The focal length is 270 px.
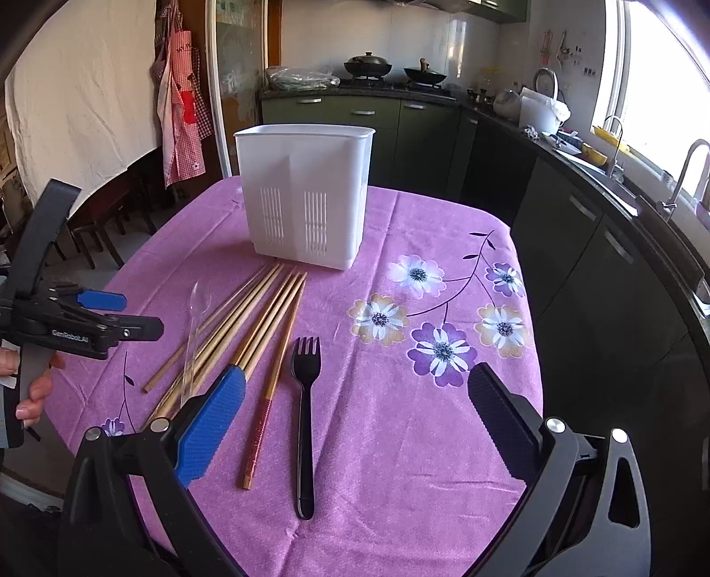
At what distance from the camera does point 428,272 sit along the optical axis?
0.33 metres

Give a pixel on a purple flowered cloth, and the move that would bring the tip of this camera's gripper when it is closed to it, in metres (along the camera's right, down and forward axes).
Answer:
[422, 399], offset (0.060, 0.057, 0.093)

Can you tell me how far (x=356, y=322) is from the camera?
0.909 ft

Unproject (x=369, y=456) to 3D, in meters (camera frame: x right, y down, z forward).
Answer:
(0.014, 0.129, 0.188)

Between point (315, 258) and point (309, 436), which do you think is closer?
point (309, 436)

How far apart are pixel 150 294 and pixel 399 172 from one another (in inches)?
69.89

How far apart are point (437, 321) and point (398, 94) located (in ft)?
5.36

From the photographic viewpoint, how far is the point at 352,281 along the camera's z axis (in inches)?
12.48

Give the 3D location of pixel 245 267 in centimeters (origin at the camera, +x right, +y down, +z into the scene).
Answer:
(-13.6, -3.3, 32.9)

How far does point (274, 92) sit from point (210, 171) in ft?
2.34

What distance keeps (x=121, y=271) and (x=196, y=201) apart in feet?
0.69

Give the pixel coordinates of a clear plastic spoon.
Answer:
(195,328)

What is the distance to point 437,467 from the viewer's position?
18.0cm

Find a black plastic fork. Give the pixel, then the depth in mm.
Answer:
(304, 399), 217 mm

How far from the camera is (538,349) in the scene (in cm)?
80.4

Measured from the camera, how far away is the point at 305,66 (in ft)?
5.02

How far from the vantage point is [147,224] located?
153.6 cm

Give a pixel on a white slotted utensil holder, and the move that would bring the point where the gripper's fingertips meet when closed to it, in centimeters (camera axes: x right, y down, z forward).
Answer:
(306, 195), offset (-4.6, -13.3, 12.7)

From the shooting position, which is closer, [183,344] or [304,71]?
[183,344]

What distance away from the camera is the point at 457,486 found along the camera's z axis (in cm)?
16.7

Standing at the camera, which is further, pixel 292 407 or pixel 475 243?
pixel 475 243
